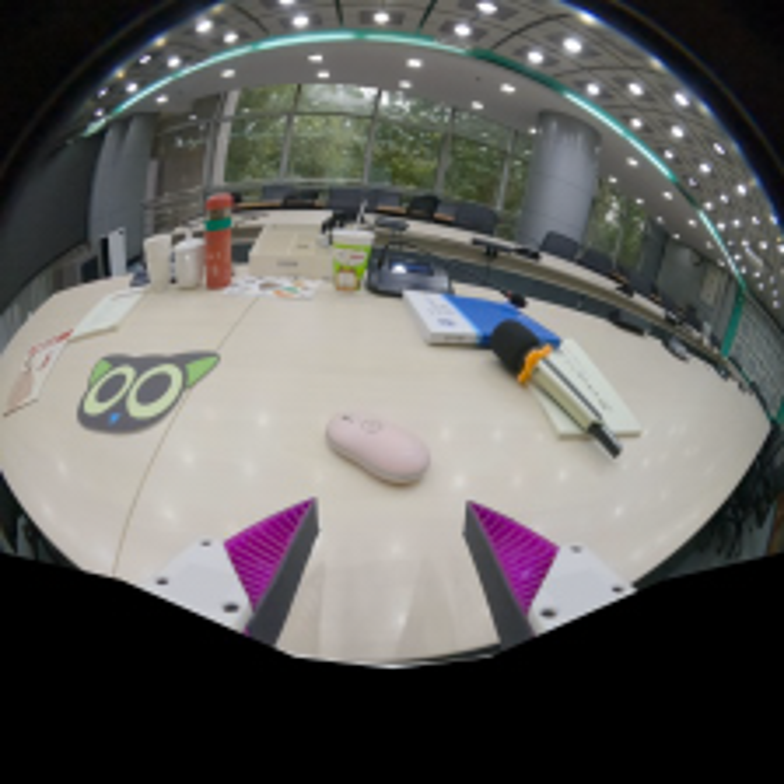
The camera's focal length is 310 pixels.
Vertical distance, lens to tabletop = 23 cm
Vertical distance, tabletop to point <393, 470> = 2 cm
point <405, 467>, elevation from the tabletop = 2 cm
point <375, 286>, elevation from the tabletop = 2 cm
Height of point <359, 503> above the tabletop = 0 cm
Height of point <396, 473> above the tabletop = 2 cm
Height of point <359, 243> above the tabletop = 11 cm
